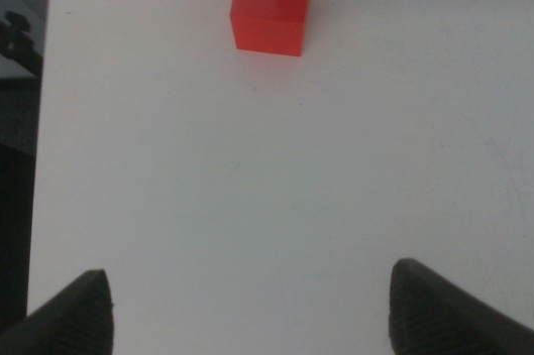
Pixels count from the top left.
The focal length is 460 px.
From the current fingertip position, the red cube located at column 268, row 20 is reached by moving 15 mm right, 58 mm up and 221 mm forward.
